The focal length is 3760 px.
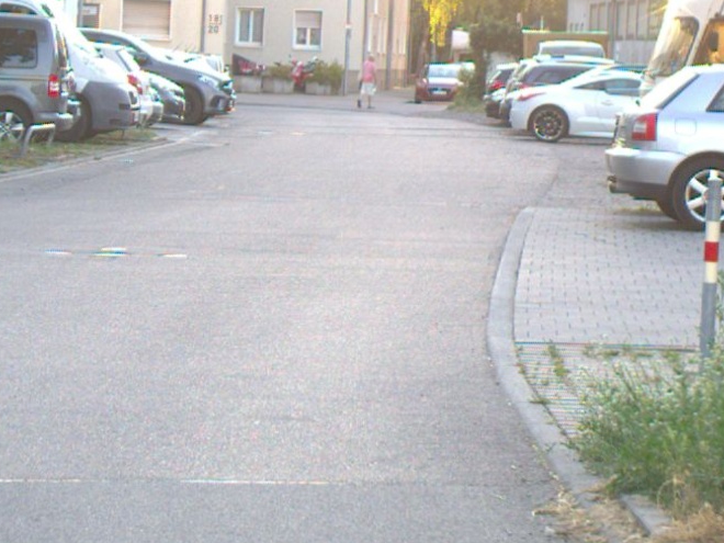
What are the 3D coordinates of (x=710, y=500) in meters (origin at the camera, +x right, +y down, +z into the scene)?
(1.16, 0.76, 12.68)

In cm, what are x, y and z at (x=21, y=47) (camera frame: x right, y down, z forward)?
(-453, -295, 4983)

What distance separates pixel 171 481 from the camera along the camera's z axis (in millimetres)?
14100

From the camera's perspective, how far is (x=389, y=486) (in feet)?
45.7

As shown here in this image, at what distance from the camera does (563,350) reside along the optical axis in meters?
20.1

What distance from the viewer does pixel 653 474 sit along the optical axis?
1301 cm

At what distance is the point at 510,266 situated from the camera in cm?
2784

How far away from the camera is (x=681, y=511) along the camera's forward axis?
12.6 m

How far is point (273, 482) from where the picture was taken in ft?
46.3

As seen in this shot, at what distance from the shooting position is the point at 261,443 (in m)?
15.4

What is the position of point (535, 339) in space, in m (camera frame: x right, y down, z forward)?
(0.96, 0.37, 20.99)

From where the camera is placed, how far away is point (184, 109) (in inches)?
2369
